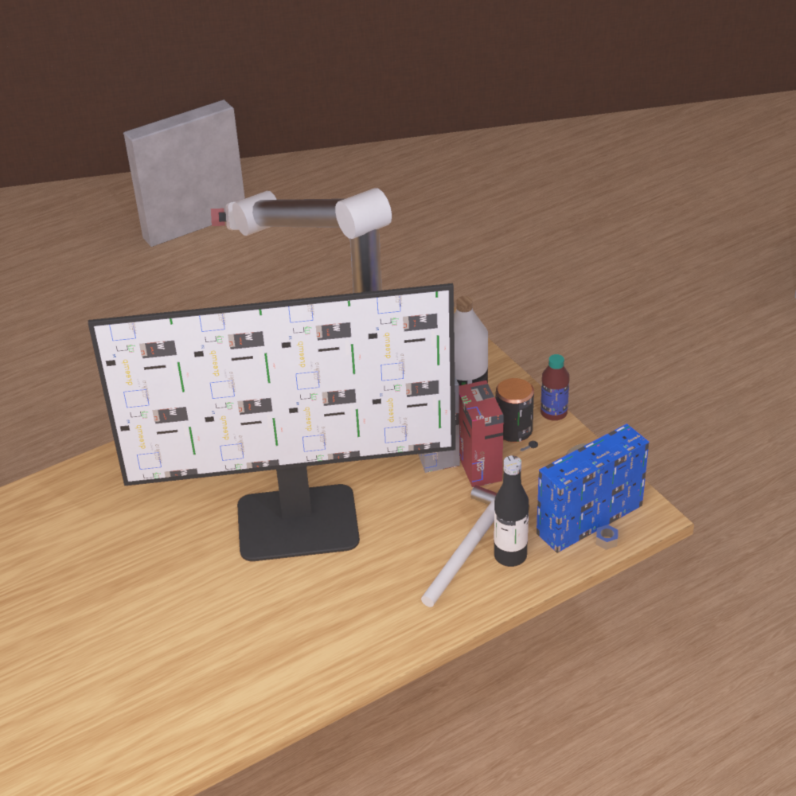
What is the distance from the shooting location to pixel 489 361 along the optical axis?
3023 mm

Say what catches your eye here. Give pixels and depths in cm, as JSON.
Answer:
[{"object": "box", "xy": [480, 434], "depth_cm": 265.5}, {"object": "can", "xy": [516, 408], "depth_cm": 276.9}]

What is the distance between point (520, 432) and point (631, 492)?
277mm

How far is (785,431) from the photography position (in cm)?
390.9

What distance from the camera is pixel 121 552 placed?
2.65 metres

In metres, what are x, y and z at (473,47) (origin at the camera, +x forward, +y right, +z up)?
(4.954, 0.258, 1.205)

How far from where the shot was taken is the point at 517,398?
2.76 m

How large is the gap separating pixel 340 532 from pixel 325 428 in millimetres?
227

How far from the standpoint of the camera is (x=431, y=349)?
2.45 metres

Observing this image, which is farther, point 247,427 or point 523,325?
point 523,325

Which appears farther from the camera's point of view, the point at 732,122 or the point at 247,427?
the point at 732,122

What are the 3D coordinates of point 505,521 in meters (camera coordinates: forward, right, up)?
(2.512, 0.188, -0.216)

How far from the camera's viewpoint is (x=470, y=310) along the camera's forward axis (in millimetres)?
2674

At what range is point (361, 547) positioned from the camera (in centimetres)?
263.4

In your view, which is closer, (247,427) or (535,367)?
(247,427)

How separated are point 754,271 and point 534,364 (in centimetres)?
82.3

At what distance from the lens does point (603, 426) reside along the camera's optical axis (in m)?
3.95

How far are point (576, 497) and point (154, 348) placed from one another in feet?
2.56
